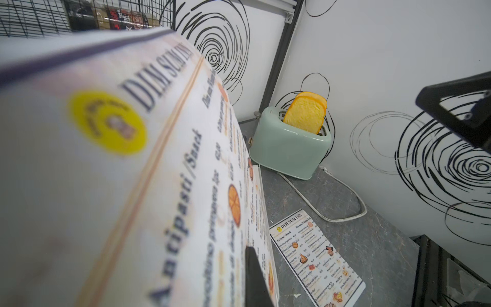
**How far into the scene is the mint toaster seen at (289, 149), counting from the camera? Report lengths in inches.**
~20.5 inches

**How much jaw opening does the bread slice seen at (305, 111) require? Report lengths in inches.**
~4.0 inches

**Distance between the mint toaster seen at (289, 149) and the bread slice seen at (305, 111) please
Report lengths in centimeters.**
~11.1 centimeters

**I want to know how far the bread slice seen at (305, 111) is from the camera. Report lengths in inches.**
~19.2 inches

